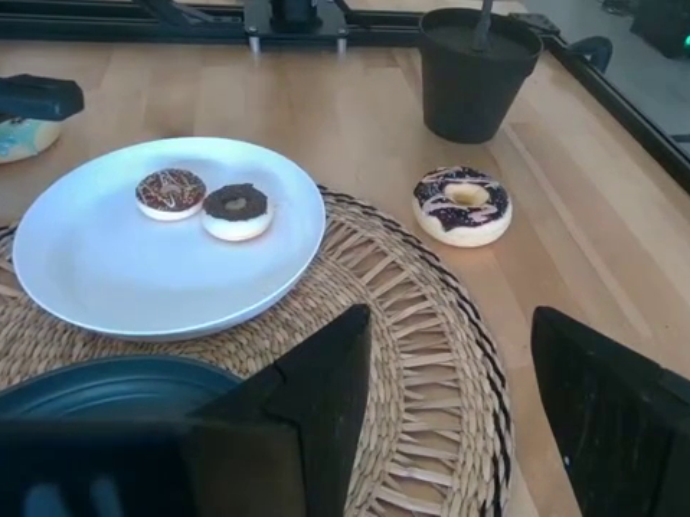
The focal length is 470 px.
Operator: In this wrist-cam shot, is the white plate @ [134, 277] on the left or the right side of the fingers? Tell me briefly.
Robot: The white plate lies to the gripper's left.
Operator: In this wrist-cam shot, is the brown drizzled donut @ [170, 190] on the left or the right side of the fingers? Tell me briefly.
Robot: The brown drizzled donut @ [170, 190] lies to the gripper's left.
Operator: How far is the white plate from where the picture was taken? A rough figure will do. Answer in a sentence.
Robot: Measured from the camera, the white plate is 12 inches away.
